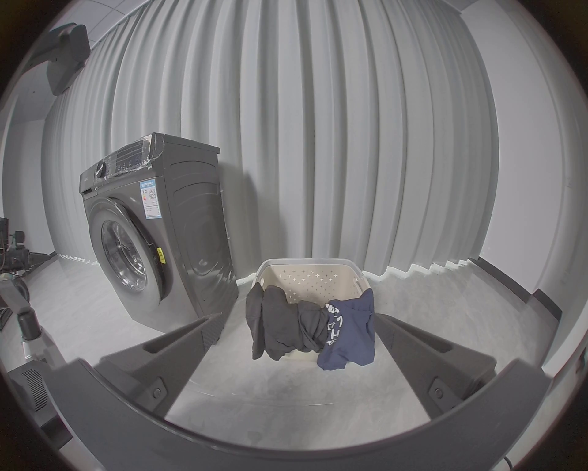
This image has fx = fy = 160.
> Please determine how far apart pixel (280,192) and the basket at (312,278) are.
Approximately 0.54 metres
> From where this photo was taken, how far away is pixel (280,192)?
Approximately 0.93 metres
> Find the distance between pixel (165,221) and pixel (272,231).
Approximately 0.64 metres
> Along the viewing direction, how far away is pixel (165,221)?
Approximately 0.38 metres
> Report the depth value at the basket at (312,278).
Approximately 0.68 metres
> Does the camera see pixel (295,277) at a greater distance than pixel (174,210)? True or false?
True
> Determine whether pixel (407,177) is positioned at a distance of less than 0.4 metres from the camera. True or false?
False
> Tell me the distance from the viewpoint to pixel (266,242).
Approximately 0.97 metres
